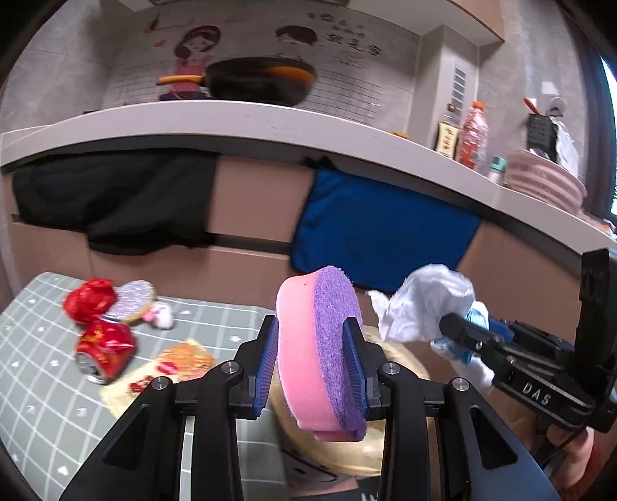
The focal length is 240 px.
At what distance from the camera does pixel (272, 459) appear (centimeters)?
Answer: 19.0 centimeters
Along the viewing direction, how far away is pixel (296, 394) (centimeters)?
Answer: 9.8 centimeters
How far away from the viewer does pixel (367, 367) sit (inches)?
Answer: 3.1 inches
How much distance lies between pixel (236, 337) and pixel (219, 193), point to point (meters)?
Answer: 0.229 meters
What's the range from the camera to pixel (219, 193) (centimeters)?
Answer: 34.4 centimeters
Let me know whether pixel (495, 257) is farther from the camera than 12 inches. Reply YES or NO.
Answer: YES
